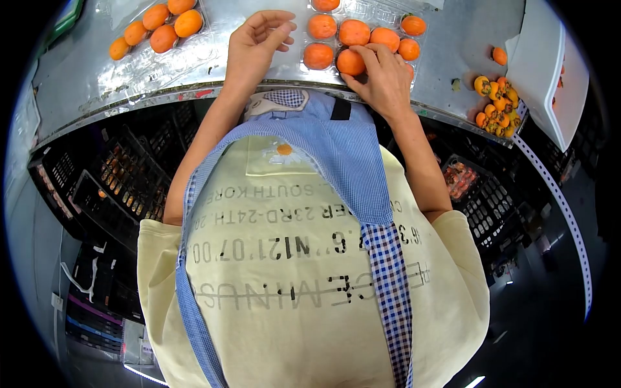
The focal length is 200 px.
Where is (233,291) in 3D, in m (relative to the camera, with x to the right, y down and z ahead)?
(-0.049, 0.066, 0.115)

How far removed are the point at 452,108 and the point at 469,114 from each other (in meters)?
0.104

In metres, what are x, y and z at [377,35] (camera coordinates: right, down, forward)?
(0.115, -0.256, 0.236)

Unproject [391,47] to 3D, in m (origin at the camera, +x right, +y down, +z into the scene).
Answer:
(0.138, -0.238, 0.242)

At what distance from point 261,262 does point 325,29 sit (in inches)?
12.52

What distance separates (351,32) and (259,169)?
0.858 feet

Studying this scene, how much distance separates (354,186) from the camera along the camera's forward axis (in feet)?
0.499

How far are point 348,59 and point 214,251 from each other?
31.3 centimetres

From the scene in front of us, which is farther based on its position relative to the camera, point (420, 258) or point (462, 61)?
point (462, 61)

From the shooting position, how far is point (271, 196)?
152 mm

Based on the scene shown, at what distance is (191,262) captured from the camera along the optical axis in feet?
0.421

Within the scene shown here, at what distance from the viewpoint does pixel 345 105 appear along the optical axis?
0.304 metres

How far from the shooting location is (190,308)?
0.380ft

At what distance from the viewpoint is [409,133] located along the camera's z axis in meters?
0.269

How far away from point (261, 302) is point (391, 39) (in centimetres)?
38.2

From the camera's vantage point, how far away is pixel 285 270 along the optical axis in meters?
0.123

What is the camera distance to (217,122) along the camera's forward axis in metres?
0.208

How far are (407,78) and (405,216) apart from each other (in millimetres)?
225

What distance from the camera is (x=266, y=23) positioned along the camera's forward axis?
180 millimetres
